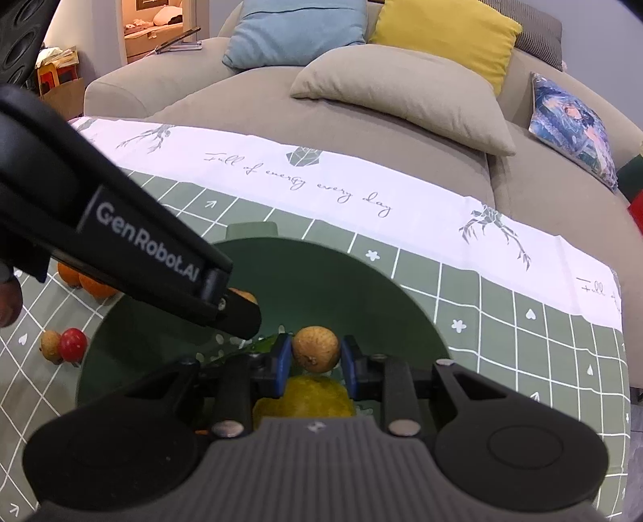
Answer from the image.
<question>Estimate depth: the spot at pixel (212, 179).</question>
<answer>0.352 m.</answer>
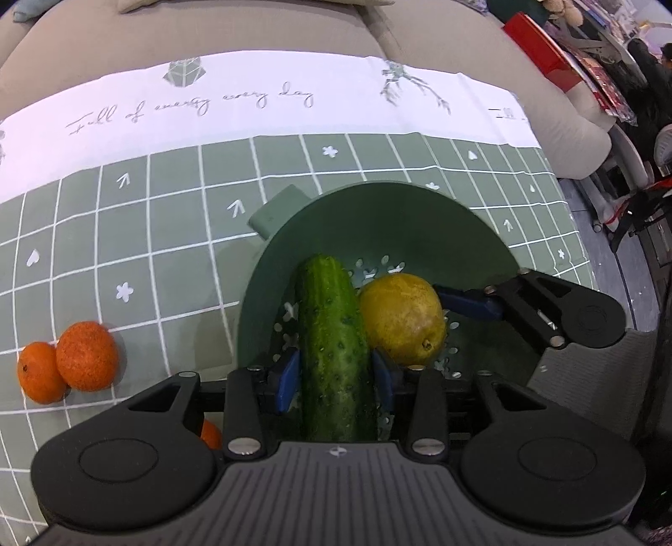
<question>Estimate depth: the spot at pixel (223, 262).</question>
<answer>0.214 m.</answer>
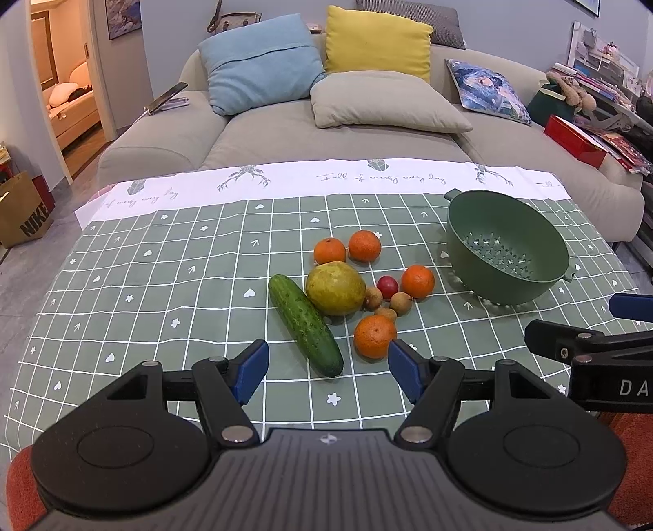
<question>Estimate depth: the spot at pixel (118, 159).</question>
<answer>0.619 m.</answer>
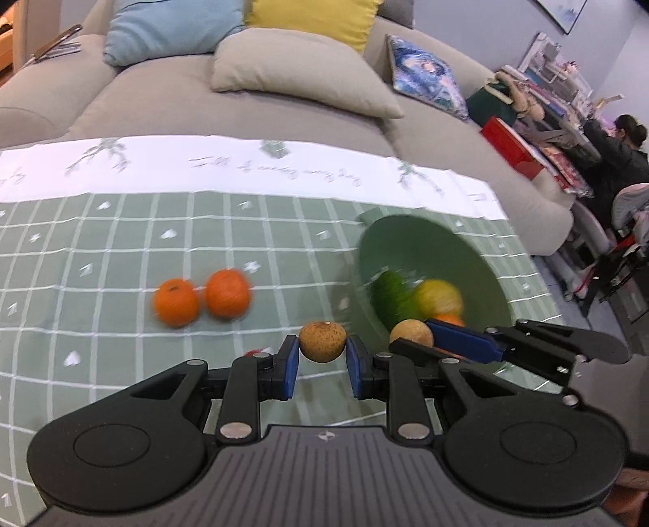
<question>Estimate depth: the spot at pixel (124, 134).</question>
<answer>0.389 m.</answer>
